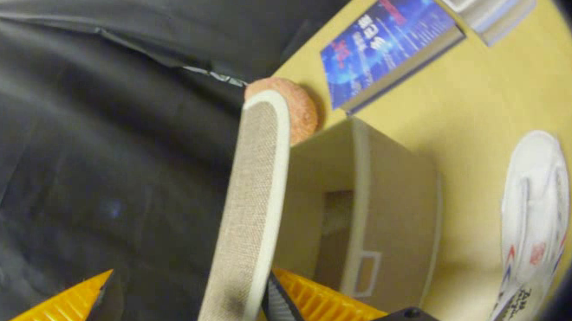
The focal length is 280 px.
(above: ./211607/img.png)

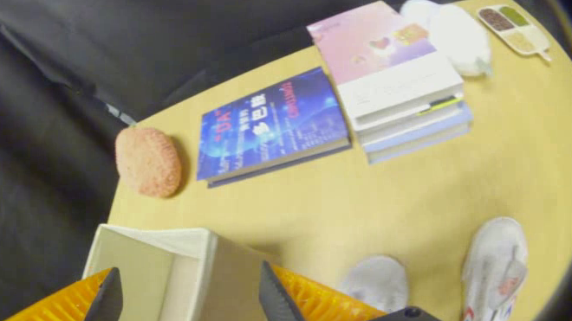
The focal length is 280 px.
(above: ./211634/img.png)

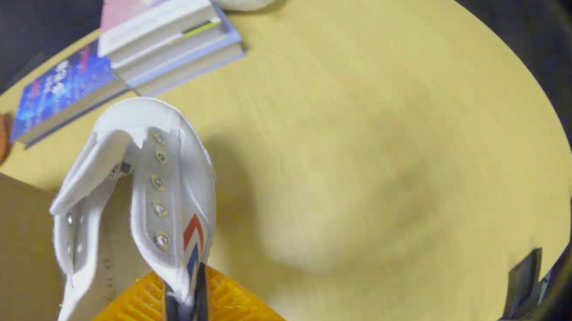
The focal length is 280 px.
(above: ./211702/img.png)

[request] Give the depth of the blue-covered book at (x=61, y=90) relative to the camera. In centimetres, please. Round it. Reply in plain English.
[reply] Measured from the camera, the blue-covered book at (x=61, y=90) is 36 cm away.
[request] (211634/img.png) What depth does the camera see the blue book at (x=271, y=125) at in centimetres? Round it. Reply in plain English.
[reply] The z-distance from the camera to the blue book at (x=271, y=125) is 47 cm.
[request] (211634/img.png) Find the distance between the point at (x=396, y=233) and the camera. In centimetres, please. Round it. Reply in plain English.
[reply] The distance from the camera to the point at (x=396, y=233) is 34 cm.
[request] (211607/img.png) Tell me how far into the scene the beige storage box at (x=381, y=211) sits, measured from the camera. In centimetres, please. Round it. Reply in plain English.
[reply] The beige storage box at (x=381, y=211) has a depth from the camera of 21 cm.
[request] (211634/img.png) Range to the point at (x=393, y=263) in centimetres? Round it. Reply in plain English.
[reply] From the lens, the point at (x=393, y=263) is about 31 cm away.
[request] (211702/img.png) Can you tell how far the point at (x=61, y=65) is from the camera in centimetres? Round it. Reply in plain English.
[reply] The camera depth at the point at (x=61, y=65) is 39 cm.
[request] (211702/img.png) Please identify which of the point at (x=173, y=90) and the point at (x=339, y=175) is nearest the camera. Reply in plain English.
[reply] Looking at the point at (x=173, y=90) and the point at (x=339, y=175), what sits nearer the lens is the point at (x=339, y=175).
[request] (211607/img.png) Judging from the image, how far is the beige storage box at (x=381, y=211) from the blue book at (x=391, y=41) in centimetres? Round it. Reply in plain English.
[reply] The estimated distance from the blue book at (x=391, y=41) to the beige storage box at (x=381, y=211) is 32 cm.
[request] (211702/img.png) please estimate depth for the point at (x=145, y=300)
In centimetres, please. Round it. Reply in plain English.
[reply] The camera depth at the point at (x=145, y=300) is 9 cm.
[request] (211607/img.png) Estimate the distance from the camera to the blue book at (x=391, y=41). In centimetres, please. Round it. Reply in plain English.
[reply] Looking through the camera, the blue book at (x=391, y=41) is about 39 cm away.
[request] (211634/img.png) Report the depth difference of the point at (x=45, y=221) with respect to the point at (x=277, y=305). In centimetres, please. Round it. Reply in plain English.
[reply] From the camera, the point at (x=45, y=221) is more distant than the point at (x=277, y=305) by 41 cm.
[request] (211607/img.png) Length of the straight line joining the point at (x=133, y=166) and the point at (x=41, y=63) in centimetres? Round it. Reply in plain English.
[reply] distance from the point at (x=133, y=166) to the point at (x=41, y=63) is roughly 50 cm
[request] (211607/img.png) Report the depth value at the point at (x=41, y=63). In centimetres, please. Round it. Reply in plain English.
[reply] The camera is separated from the point at (x=41, y=63) by 58 cm.
